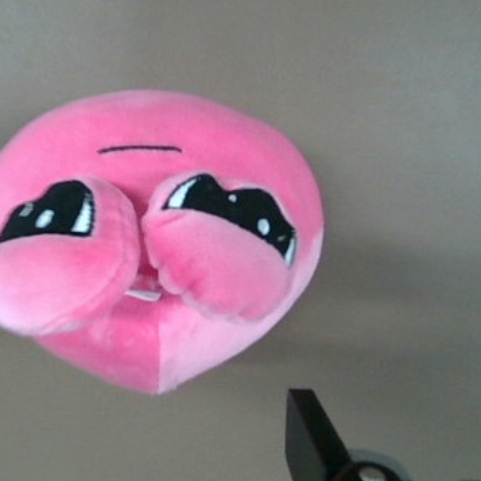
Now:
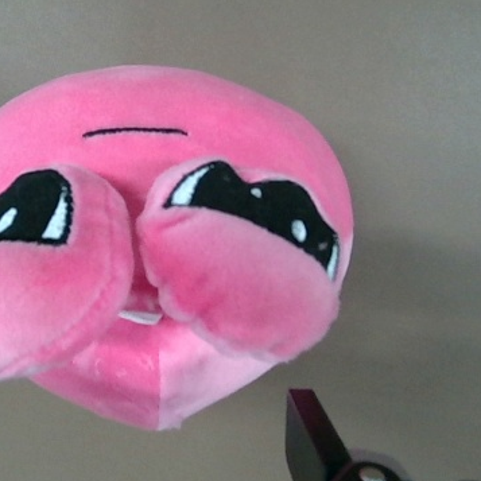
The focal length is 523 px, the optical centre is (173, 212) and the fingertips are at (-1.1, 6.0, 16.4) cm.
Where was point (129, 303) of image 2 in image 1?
[136, 281]
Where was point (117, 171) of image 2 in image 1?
[126, 181]
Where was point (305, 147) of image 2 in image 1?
[279, 160]
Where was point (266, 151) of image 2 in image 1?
[245, 164]
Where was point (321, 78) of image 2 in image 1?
[299, 97]
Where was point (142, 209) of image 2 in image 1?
[146, 210]
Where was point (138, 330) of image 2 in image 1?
[142, 306]
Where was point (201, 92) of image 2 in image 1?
[193, 115]
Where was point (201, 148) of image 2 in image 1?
[192, 162]
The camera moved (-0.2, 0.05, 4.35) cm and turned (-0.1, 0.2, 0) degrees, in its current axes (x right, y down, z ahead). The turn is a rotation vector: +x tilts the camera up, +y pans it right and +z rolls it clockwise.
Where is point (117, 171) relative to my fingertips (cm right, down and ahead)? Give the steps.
In image 1: (126, 181)
Lens distortion: small
Without the rotation = (126, 181) rotated by (0.1, -0.2, 0) degrees = (124, 180)
Shift in y = 180 - 171 = 9 px, too small to triangulate
Estimated depth: about 16.4 cm
Right of the camera = (x - centre x) * depth / focal length = (117 - 173) * 16.4 / 523 = -1.8 cm
Down from the camera = (y - centre y) * depth / focal length = (171 - 212) * 16.4 / 523 = -1.3 cm
From the fingertips = (right, down, depth) - fingertips = (-1.8, -1.3, 16.4) - (-1.1, 6.0, 16.4) = (-0.7, -7.3, 0.0) cm
Between the fingers? no
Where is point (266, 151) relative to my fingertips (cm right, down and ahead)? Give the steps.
In image 1: (245, 164)
Lens distortion: small
Without the rotation = (245, 164) rotated by (0.1, -0.2, 0) degrees = (243, 163)
Shift in x = 243 - 266 = -23 px
Pixels from centre = 243 - 173 = 70 px
Depth = (focal length * move right - pixels from centre * move ahead) / shift = (523 * (-0.2) - 70 * 4.35) / (-23) = (-104.6 - 304.5) / (-23) = -409.1 / (-23) = 17.8 cm
Right of the camera = (x - centre x) * depth / focal length = (266 - 173) * 17.8 / 523 = 3.2 cm
Down from the camera = (y - centre y) * depth / focal length = (151 - 212) * 17.8 / 523 = -2.1 cm
From the fingertips = (right, down, depth) - fingertips = (3.2, -2.1, 17.8) - (-1.1, 6.0, 16.4) = (4.3, -8.1, 1.4) cm
Between the fingers? no
